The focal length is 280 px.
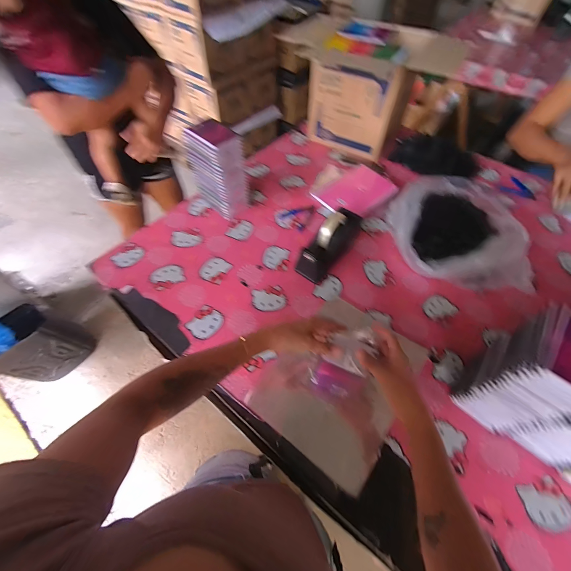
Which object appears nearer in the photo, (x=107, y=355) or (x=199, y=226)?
(x=199, y=226)

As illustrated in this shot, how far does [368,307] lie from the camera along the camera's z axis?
687mm

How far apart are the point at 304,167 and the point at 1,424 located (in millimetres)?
1503

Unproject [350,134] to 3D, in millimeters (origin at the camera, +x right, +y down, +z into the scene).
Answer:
(239, -551, 1015)

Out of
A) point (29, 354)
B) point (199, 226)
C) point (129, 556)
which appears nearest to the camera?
point (129, 556)

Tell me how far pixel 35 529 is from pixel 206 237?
69.4 centimetres

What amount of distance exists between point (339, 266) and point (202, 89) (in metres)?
1.836

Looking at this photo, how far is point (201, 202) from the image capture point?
87.7 centimetres

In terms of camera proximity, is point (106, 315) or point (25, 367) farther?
point (106, 315)

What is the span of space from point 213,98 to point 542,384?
2281mm

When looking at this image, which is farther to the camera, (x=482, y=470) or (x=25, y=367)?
(x=25, y=367)

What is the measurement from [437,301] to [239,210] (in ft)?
1.989

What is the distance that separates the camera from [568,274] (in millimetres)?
748

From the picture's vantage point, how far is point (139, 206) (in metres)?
1.291

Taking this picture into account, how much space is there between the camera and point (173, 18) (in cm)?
171.1

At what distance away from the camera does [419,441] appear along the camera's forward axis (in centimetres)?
39.2

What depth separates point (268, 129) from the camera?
2387 millimetres

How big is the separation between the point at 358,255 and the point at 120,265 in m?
0.654

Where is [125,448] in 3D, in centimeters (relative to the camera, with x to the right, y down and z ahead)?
(-18.1, 18.5, 31.4)

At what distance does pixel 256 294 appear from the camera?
70.7 centimetres

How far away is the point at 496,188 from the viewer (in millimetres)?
998

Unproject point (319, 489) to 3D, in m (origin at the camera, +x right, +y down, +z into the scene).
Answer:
(0.061, 0.367, 0.500)

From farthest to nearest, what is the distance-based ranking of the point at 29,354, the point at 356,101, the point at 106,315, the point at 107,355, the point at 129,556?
the point at 106,315 > the point at 107,355 > the point at 29,354 > the point at 356,101 > the point at 129,556
